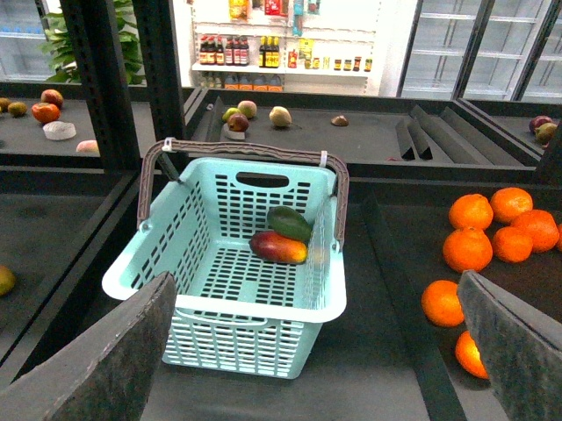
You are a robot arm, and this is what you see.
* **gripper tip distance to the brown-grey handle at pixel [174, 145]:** 43 cm.
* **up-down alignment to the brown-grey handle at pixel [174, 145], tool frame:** Down 9 cm.
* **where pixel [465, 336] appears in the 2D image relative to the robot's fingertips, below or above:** Below.
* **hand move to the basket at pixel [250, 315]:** Left 4 cm, then down 22 cm, then forward 20 cm.
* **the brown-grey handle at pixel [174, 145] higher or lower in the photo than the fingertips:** Higher.
